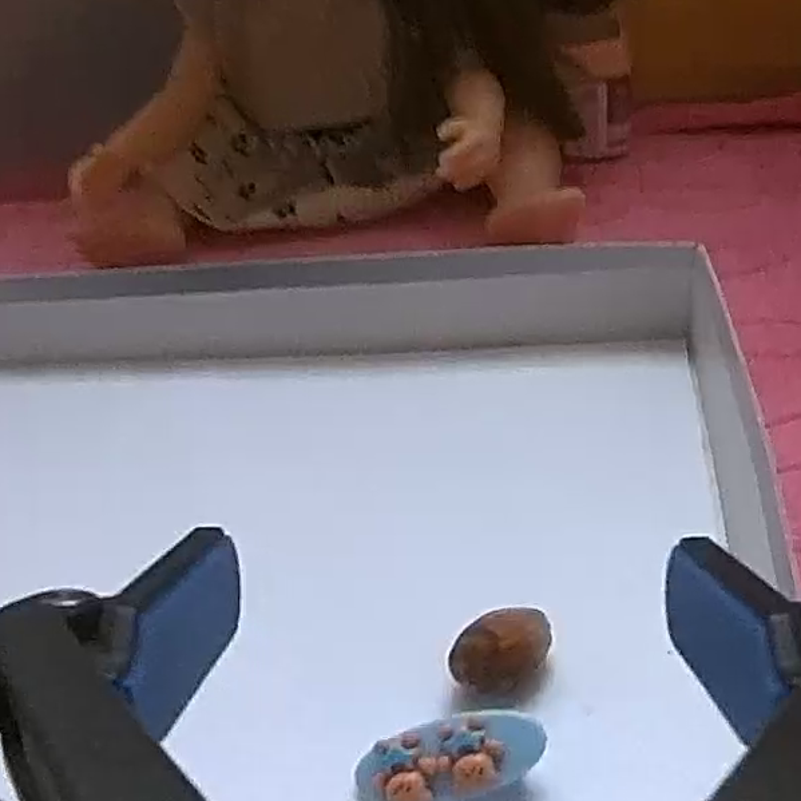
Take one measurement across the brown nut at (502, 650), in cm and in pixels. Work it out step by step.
True span ≈ 2.1 cm
Endpoints: (451, 650), (548, 650)
Span in pixels = 548 − 451 = 97 px
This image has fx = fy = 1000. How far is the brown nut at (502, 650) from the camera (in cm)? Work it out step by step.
Depth = focal length × true span / span in pixels = 1000 × 2.1 / 97 = 21.6 cm
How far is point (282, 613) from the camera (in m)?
0.23
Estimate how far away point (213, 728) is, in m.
0.21
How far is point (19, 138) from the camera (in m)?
0.49
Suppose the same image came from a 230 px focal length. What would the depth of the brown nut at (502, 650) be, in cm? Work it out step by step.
Depth = focal length × true span / span in pixels = 230 × 2.1 / 97 = 5.0 cm
